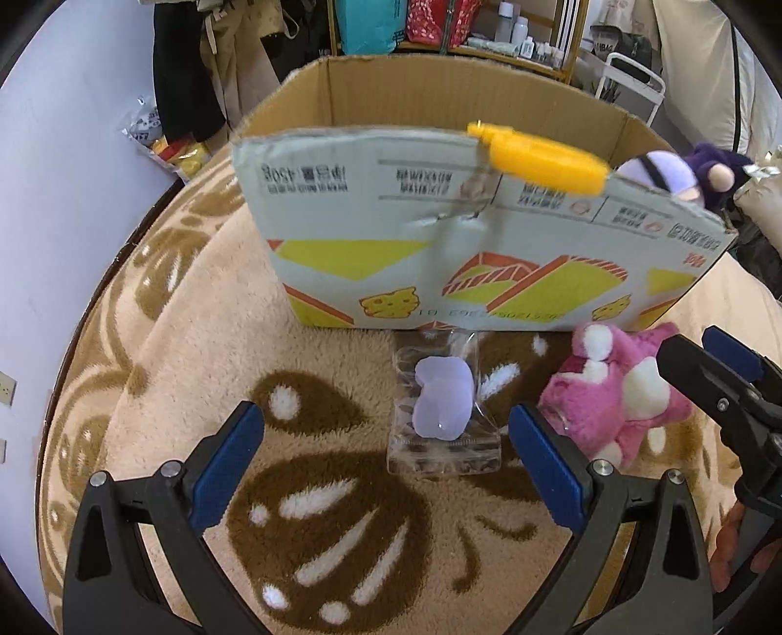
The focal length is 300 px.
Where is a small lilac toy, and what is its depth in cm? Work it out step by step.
Pixel: (444, 406)
Edges: (418, 397), (473, 400)
Size in the image = √((473 - 418)² + (400 - 397)²) = 55 px
Actual size ≈ 2.7 cm
Depth = focal length · actual size / size in the image = 300 · 2.7 / 55 = 14.7 cm
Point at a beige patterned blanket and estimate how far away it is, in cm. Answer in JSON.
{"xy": [327, 543], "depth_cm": 11.6}
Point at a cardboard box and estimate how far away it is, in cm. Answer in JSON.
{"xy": [384, 228], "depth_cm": 9.8}
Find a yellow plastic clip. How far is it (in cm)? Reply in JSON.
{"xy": [536, 159], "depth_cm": 4.0}
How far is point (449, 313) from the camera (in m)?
0.146
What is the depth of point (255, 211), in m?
0.090
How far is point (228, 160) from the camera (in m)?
0.297
